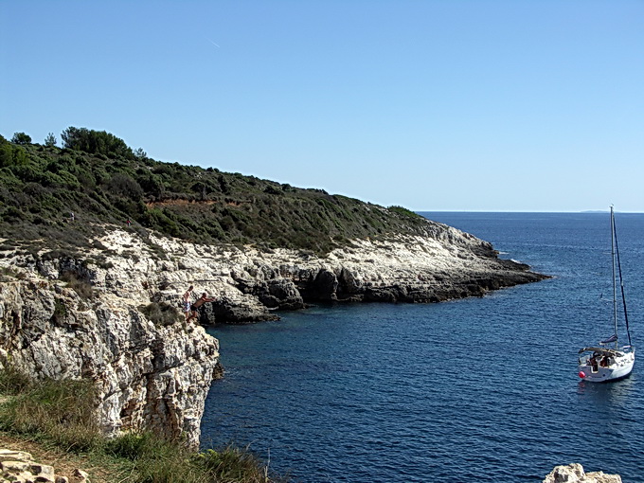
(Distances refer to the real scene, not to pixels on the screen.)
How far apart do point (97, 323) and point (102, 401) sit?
2.73m

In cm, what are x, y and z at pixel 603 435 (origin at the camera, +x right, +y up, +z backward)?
(1265, -869, -2700)

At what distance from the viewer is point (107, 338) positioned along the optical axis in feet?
62.9

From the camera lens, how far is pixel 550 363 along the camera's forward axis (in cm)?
3828

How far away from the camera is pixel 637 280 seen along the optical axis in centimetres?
7662

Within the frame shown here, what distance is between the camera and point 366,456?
80.4 ft

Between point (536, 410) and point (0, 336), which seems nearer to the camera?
point (0, 336)

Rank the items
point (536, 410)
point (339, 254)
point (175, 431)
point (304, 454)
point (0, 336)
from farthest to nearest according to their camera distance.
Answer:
point (339, 254) → point (536, 410) → point (304, 454) → point (175, 431) → point (0, 336)

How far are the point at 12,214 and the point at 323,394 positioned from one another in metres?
23.4

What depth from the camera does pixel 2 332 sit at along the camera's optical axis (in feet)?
55.8

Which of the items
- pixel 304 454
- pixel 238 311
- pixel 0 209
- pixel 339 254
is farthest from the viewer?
pixel 339 254

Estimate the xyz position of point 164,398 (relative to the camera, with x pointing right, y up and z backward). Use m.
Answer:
(-5.28, -5.25, -20.14)

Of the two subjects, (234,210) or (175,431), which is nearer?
(175,431)

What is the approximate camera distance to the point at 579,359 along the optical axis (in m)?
37.8

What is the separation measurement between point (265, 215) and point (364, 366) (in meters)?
39.0

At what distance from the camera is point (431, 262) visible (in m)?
75.8

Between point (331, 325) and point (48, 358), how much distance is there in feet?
111

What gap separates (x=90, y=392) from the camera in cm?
1440

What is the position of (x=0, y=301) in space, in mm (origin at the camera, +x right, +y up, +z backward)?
(-9262, -1732, -17328)

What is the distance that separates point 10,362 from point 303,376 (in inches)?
827

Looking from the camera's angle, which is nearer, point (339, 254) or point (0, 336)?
point (0, 336)

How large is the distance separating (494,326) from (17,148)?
48.0m

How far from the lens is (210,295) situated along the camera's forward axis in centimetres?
4794
